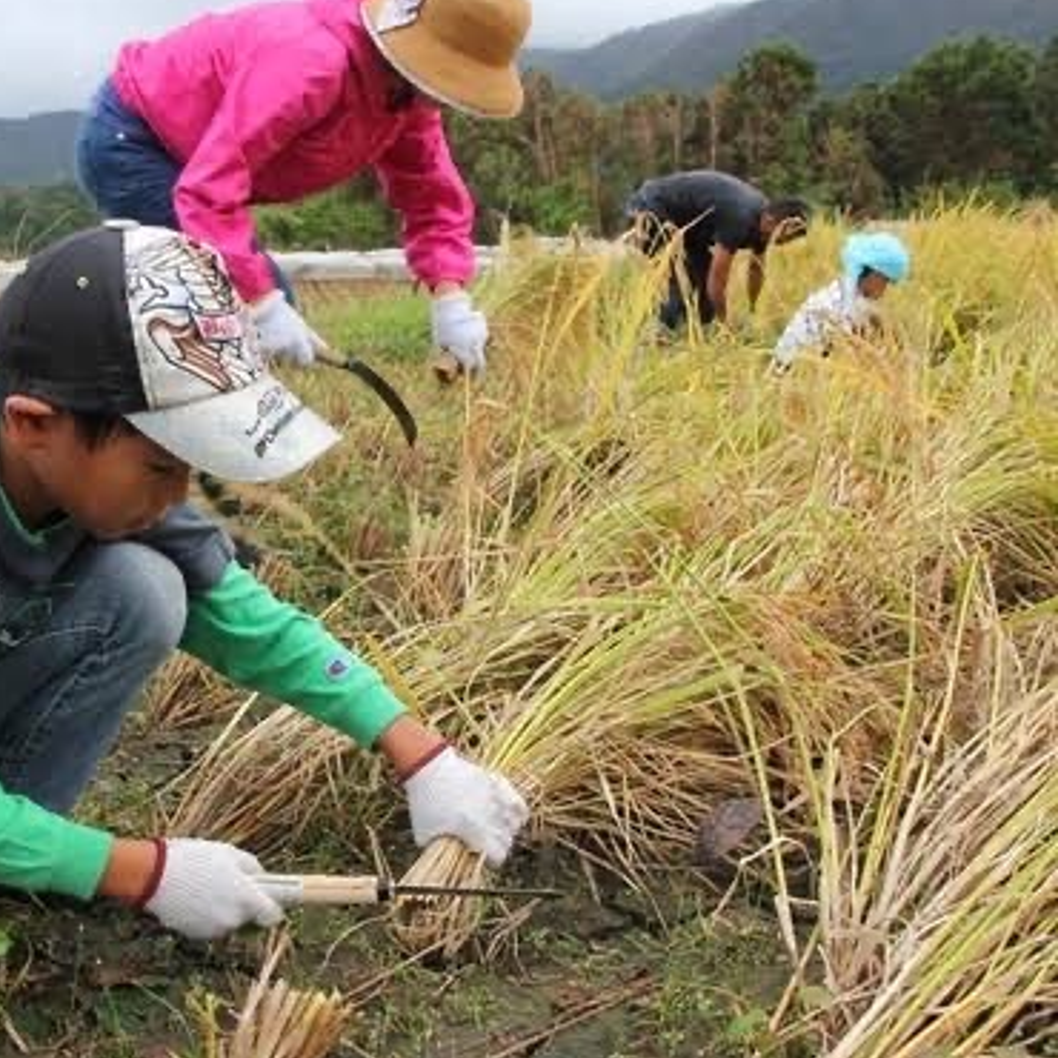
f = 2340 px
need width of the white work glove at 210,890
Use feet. 0.3 ft wide.
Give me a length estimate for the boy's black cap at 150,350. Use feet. 0.9 ft or so.
